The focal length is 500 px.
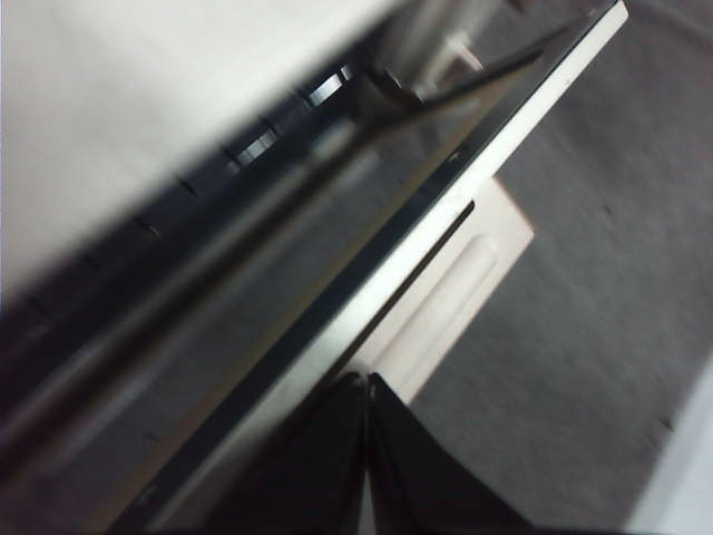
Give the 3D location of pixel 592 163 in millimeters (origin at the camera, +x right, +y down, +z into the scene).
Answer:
(173, -80, 388)

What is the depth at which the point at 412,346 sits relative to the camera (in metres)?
0.137

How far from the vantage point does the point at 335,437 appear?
0.294ft

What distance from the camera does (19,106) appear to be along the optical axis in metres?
0.177

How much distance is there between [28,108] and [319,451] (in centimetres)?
17.0

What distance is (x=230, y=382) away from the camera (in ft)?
0.352

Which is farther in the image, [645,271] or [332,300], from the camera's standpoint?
[645,271]

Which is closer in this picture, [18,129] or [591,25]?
[591,25]

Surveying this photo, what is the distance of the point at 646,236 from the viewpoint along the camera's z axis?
0.383 meters

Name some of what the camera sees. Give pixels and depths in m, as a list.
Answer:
- handle (446, 307): 0.142 m

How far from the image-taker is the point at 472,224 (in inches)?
5.61

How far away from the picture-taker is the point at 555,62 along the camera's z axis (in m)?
0.128

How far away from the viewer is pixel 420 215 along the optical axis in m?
0.110

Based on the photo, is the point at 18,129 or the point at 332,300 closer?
the point at 332,300

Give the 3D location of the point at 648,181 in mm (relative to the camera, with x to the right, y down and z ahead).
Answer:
(222, -68, 397)

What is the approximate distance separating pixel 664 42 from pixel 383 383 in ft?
1.554

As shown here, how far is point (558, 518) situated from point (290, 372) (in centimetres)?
28.5
